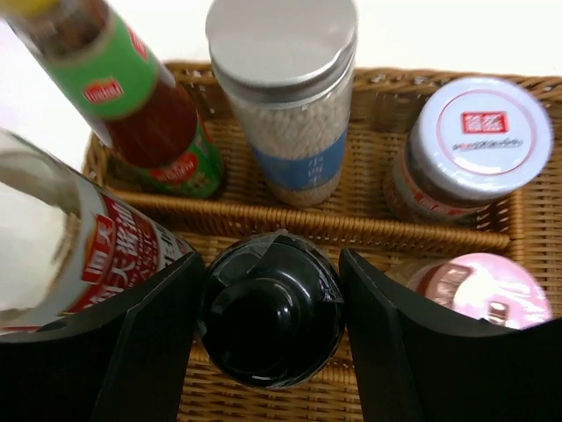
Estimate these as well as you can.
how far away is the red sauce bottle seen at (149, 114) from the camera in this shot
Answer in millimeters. 157 mm from the camera.
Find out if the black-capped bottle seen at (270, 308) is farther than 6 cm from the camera Yep.
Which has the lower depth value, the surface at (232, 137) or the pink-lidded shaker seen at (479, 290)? The pink-lidded shaker seen at (479, 290), I think.
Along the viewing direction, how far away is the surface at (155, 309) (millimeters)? Roughly 87 mm.
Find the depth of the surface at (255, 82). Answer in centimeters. About 12.2 cm from the camera.
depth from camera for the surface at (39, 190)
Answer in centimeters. The camera is 10.1 cm from the surface at (39, 190).
